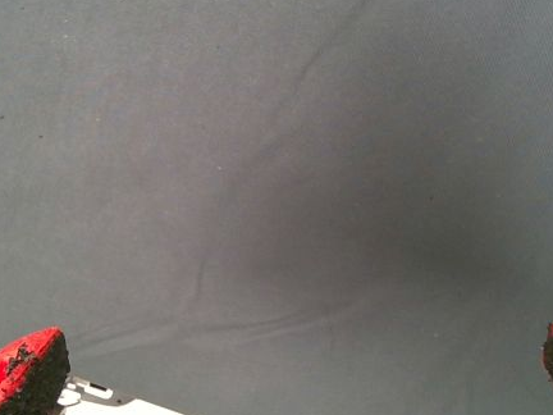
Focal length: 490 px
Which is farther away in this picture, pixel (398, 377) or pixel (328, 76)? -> pixel (398, 377)
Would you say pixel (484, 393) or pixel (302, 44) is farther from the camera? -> pixel (484, 393)
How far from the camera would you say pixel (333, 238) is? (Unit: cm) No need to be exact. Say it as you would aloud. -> twenty-five centimetres
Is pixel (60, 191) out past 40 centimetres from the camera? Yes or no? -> no
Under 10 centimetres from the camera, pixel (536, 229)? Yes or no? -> no
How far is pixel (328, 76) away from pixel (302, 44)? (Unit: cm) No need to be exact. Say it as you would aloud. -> two centimetres
